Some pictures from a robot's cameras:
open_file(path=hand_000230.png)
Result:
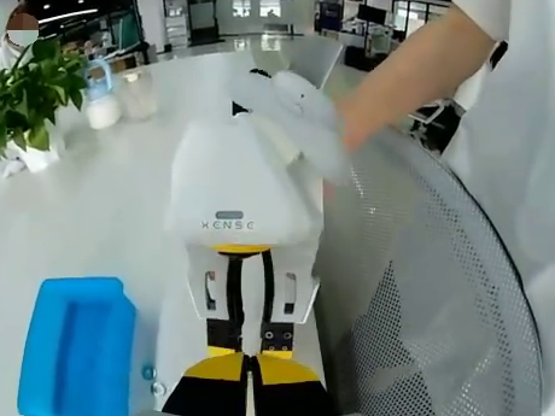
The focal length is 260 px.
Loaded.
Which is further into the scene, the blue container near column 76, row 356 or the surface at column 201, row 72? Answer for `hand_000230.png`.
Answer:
The surface at column 201, row 72
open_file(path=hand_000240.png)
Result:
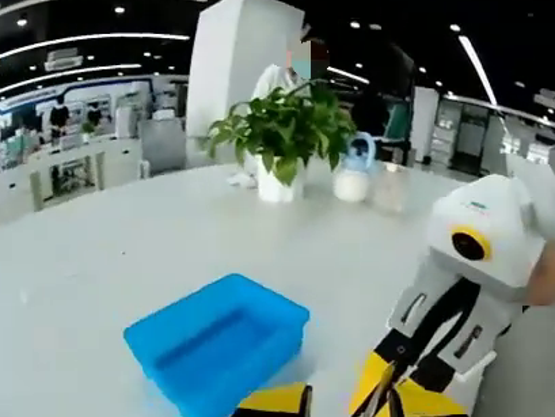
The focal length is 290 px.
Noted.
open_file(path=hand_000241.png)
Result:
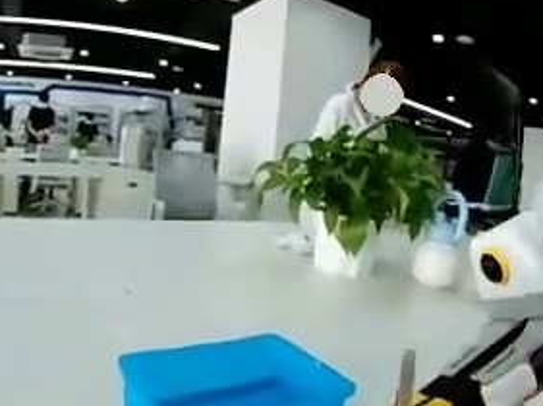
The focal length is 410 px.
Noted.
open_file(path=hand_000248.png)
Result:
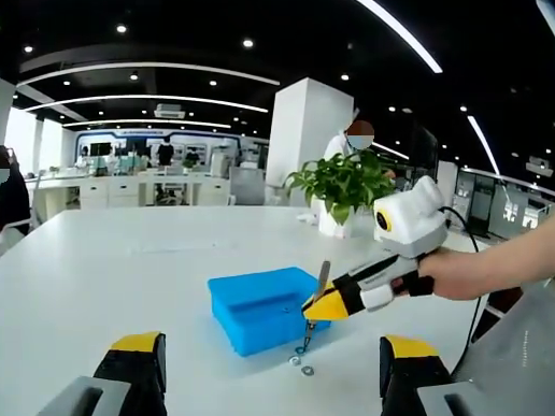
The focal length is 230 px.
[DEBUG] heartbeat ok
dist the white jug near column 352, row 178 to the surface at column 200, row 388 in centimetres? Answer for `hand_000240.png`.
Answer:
Roughly 68.1 cm
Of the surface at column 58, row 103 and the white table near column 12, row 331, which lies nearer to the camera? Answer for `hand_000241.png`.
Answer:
The white table near column 12, row 331
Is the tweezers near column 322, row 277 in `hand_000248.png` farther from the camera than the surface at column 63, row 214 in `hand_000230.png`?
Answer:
Nope
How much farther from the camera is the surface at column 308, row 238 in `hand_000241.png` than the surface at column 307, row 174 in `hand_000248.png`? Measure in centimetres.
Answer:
15.5 cm
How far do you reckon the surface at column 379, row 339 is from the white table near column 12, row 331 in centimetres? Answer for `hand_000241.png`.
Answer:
Roughly 48.7 cm
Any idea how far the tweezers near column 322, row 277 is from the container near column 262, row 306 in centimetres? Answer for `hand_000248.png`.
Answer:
Roughly 15.1 cm
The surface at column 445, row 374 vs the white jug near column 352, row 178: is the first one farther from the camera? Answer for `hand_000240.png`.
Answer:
Nope
